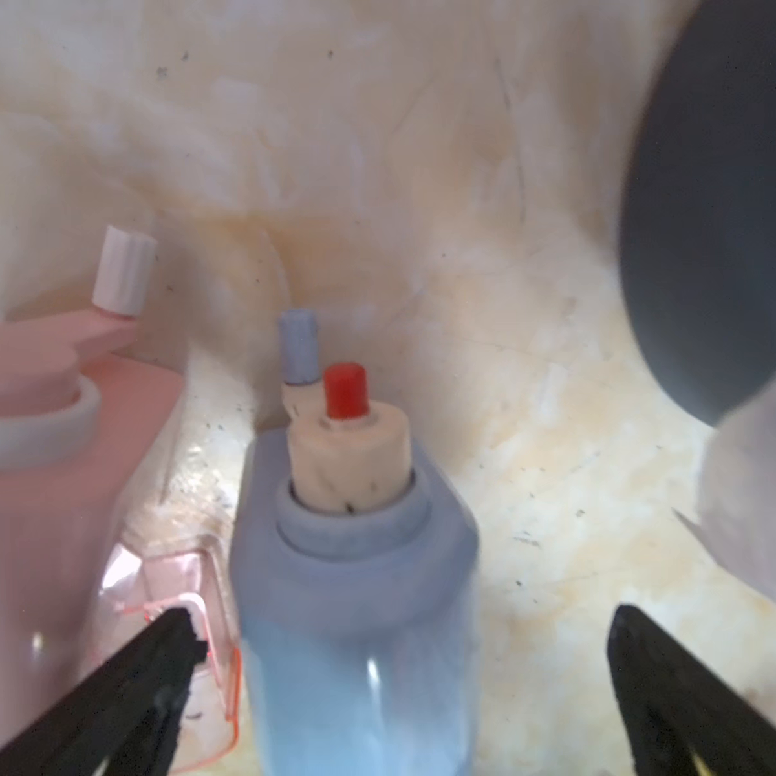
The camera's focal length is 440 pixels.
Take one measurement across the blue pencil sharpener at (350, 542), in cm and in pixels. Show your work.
Real size ≈ 5.2 cm
Edge pixels: (232, 542), (478, 542)
Size in pixels = 478 - 232 = 246 px
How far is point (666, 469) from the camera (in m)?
0.208
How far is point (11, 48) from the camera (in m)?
0.107
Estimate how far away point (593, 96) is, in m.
0.148
